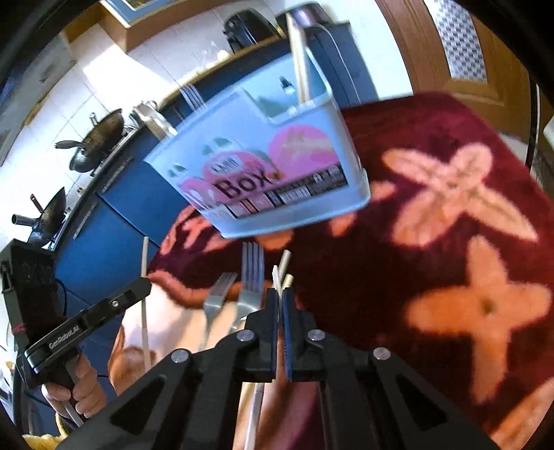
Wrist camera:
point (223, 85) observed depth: 60.8 centimeters
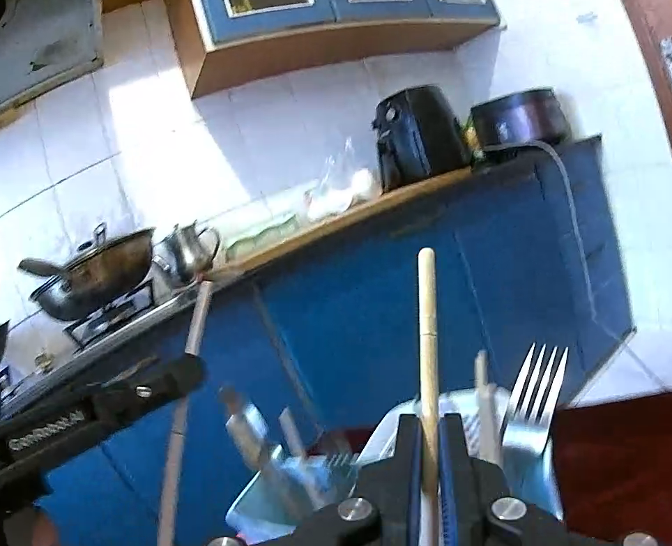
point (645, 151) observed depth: 110.6 centimeters
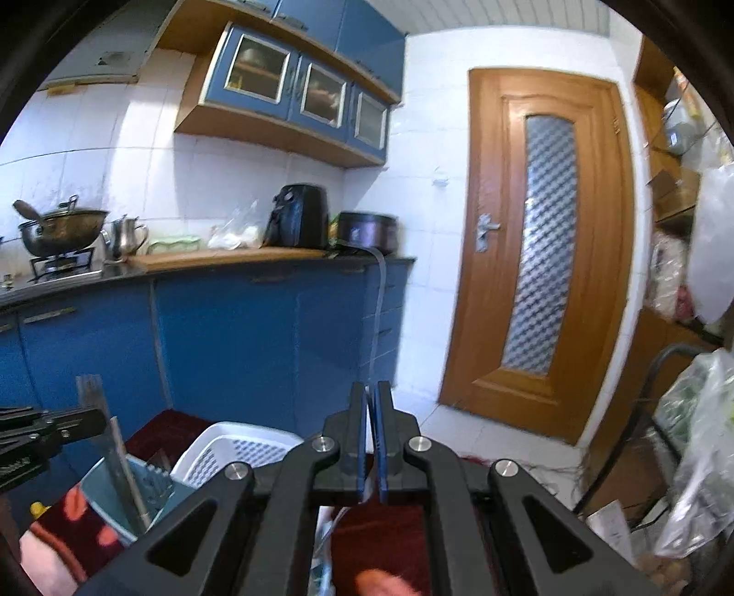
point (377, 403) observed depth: 10.8 centimeters
